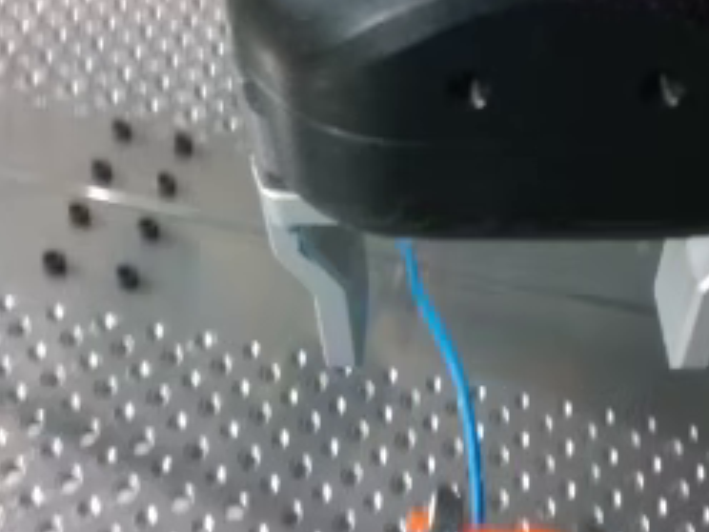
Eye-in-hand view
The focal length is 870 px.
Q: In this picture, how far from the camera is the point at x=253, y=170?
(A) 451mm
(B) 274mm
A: (A)
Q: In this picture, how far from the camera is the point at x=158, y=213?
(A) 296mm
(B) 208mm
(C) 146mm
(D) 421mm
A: (D)
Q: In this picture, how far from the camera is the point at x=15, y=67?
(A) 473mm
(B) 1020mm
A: (A)
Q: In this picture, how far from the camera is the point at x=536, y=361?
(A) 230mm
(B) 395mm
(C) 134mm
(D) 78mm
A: (B)
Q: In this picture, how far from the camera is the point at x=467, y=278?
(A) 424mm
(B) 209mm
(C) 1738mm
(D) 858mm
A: (A)
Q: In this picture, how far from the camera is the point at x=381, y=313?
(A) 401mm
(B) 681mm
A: (A)
